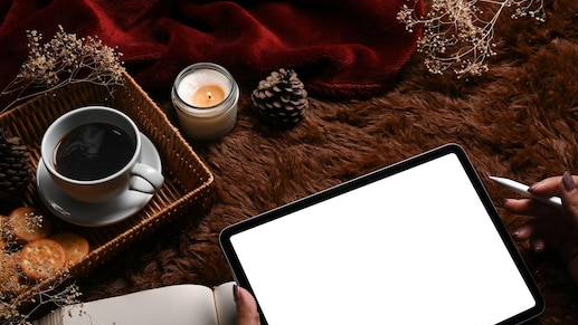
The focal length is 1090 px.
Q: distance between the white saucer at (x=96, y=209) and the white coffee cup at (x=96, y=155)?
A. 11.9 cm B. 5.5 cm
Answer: B.
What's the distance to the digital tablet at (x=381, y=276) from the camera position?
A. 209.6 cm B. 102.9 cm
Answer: B.
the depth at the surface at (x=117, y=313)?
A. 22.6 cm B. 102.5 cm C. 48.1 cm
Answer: B.
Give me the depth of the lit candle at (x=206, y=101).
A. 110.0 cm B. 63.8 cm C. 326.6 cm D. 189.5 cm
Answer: A.
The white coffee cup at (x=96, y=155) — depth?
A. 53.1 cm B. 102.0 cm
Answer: B.
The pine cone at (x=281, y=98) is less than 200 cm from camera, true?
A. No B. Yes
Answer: B.
